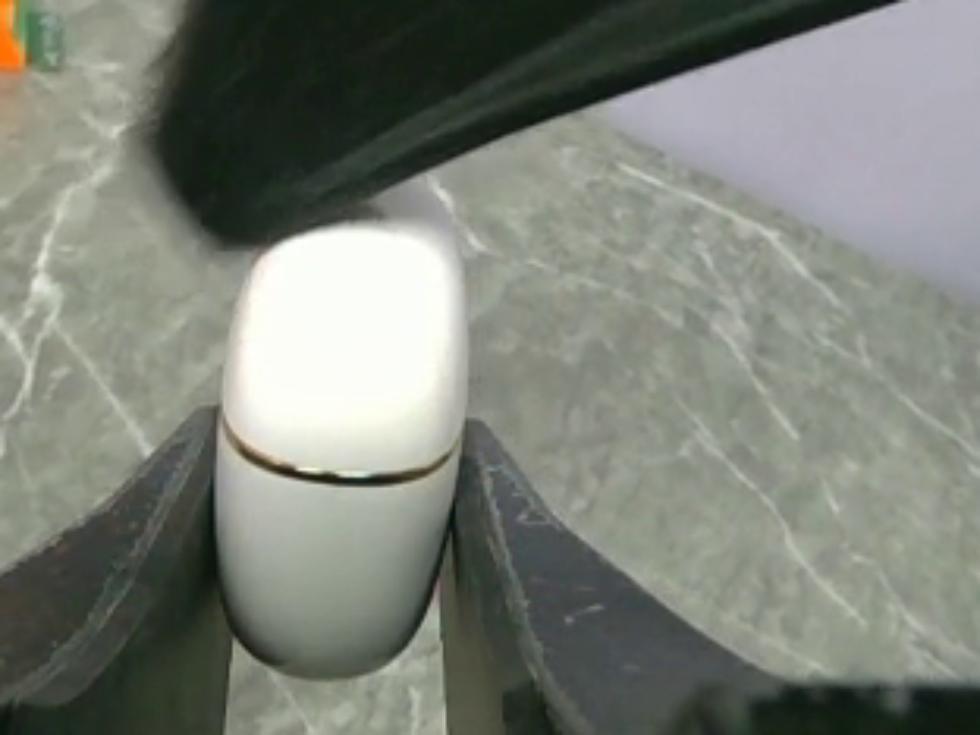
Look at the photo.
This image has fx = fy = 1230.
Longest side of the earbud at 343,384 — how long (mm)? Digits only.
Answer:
44
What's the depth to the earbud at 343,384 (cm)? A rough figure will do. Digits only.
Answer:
11
